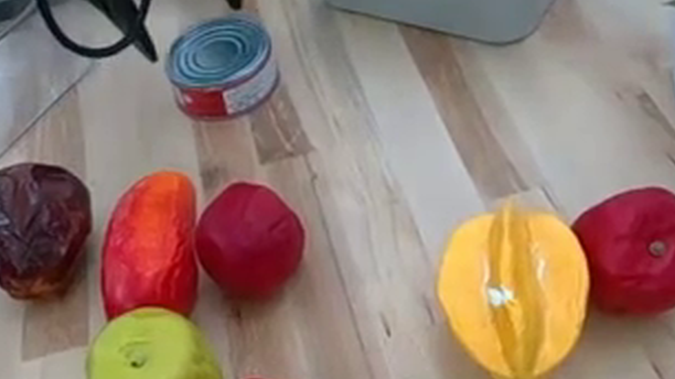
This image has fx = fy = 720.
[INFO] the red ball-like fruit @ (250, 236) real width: 2.4 in
